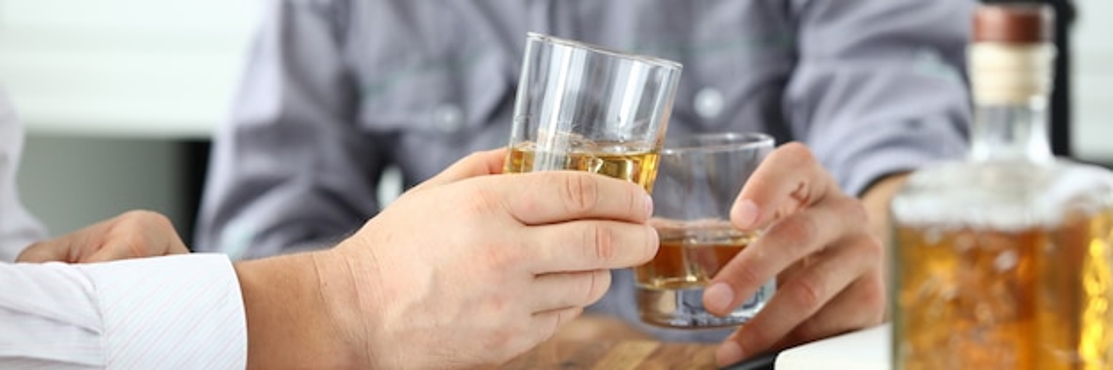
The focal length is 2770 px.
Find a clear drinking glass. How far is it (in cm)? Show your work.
Position in the image: (697, 228)
Endpoints: (678, 326), (719, 134)
Apparent span = sqrt((719 - 678)^2 + (326 - 134)^2) = 196 px
True span: about 9.3 cm
Distance from the camera = focal length * true span / apparent span = 2770 * 9.3 / 196 = 131.4 cm
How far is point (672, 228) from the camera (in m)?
1.302
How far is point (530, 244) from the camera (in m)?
1.137
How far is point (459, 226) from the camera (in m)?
1.136
